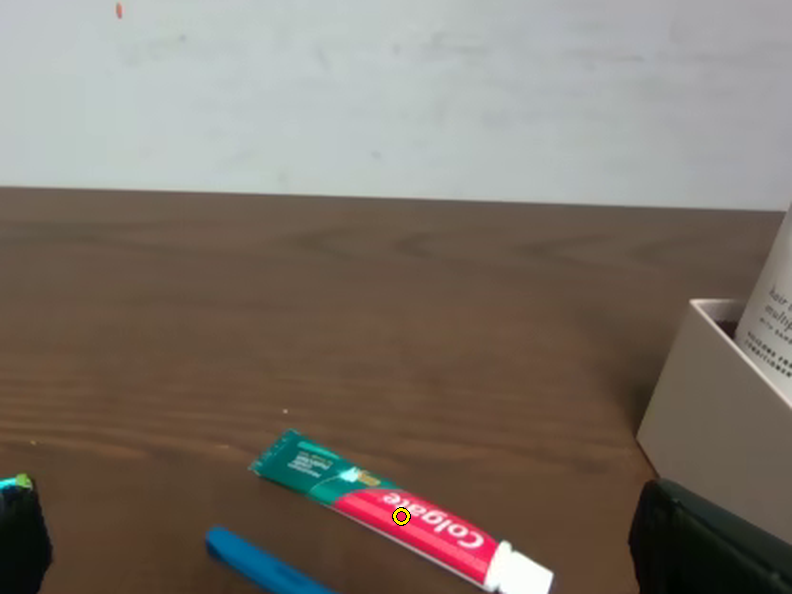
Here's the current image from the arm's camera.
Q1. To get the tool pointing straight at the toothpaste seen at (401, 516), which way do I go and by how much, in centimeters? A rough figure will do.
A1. 3cm right, 14cm down.

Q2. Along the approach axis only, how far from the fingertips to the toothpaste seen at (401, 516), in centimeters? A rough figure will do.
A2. Roughly 13cm.

